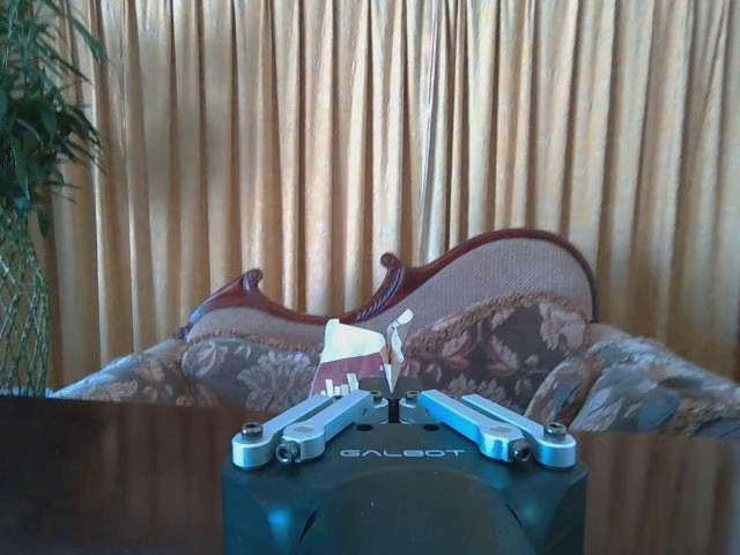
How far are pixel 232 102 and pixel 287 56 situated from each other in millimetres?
366

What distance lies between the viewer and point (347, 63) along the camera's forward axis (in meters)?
2.266

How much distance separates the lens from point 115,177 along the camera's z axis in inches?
96.05

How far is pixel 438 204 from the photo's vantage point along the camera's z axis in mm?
2297

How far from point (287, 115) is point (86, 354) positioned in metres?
1.759

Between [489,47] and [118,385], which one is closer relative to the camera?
[118,385]

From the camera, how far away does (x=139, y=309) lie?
249.6 centimetres

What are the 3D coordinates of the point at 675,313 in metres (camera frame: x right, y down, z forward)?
(1.563, 0.166, 2.261)

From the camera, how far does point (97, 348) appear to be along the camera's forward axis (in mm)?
2548

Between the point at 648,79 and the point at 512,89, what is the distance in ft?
2.094

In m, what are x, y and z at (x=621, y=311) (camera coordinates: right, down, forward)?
(1.303, 0.156, 2.290)

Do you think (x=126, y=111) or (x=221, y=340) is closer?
(x=221, y=340)

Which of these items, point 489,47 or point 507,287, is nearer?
point 507,287

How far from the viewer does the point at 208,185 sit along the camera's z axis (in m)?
2.411

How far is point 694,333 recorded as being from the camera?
7.422ft

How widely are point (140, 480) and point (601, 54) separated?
2.549m

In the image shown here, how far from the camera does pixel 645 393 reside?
38.28 inches

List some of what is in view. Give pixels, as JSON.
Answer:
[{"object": "white-and-reddish paper", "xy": [360, 353]}]
